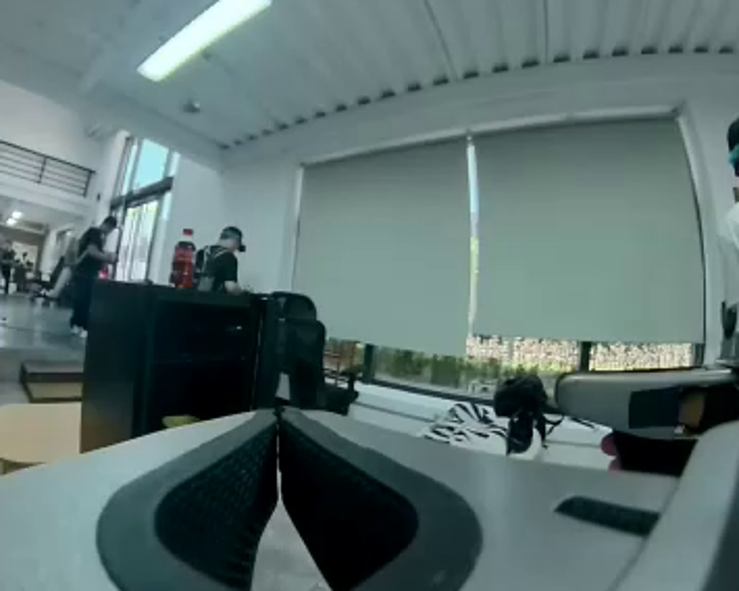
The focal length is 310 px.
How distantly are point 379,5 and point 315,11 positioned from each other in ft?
1.36

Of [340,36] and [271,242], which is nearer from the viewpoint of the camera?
[340,36]

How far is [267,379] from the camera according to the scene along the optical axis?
0.86 meters

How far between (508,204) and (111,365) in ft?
8.79

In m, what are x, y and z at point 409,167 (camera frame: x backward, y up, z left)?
(-2.748, 1.123, -0.391)

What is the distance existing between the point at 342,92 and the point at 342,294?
183.2 centimetres

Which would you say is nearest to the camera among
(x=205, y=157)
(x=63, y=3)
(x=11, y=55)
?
(x=63, y=3)

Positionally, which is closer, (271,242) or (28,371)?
(28,371)

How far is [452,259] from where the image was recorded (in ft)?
8.54

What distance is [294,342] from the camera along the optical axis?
1.71 metres

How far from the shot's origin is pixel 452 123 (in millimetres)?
2413

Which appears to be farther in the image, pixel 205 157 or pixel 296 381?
pixel 205 157

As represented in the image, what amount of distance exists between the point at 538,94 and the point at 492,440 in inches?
93.53

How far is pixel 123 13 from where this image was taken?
1.15 meters

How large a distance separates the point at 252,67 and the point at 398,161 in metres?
1.51

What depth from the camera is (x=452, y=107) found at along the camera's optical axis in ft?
7.84

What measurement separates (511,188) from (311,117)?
1.97 m

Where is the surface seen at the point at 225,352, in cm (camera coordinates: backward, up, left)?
(-80.9, -16.9, 38.7)

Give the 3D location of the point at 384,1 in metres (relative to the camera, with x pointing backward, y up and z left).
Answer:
(-1.499, 1.767, -0.224)

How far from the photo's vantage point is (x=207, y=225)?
339.1 cm

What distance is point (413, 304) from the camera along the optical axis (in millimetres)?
2702

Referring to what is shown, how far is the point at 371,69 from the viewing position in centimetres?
216.5

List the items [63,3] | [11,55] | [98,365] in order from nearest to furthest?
[98,365] → [63,3] → [11,55]
